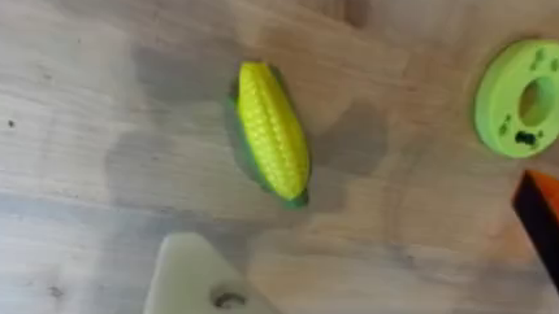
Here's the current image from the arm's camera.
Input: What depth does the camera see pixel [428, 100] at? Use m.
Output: 0.340m.
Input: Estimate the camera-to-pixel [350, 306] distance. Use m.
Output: 0.358m.
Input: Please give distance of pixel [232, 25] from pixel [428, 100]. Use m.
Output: 0.151m.
